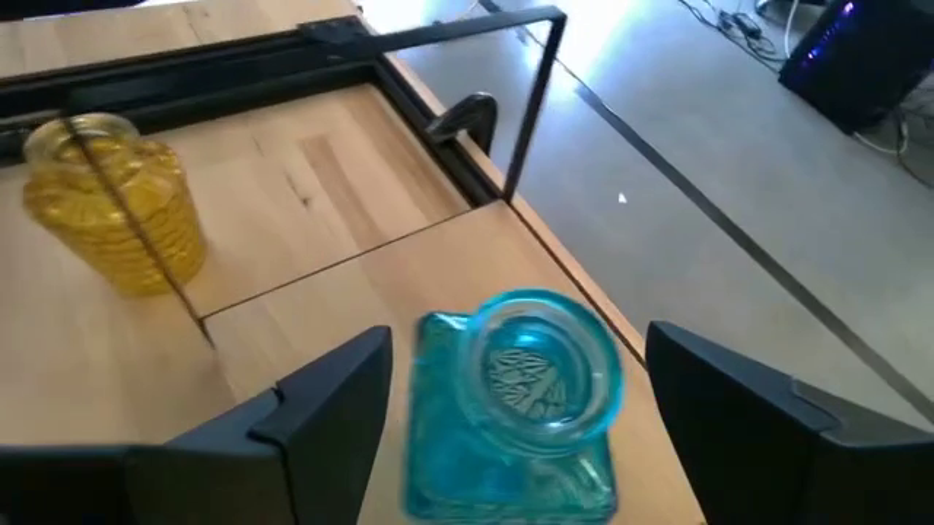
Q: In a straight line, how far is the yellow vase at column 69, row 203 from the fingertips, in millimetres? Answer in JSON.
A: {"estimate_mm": 254}
